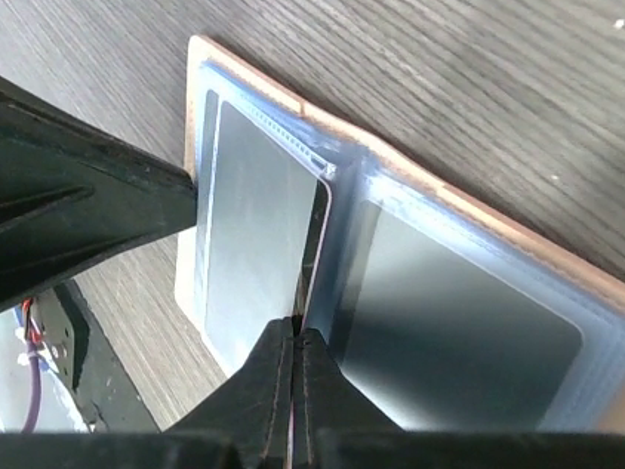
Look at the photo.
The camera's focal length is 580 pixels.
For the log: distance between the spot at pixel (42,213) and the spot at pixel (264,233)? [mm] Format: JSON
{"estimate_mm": 62}
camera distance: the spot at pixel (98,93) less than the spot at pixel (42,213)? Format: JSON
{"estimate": false}
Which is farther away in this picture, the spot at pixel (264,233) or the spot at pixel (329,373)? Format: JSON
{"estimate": "spot at pixel (264,233)"}
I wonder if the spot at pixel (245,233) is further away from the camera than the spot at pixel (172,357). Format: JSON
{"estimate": false}
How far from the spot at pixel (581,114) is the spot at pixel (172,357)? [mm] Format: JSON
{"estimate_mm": 202}
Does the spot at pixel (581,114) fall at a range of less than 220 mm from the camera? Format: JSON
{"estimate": true}
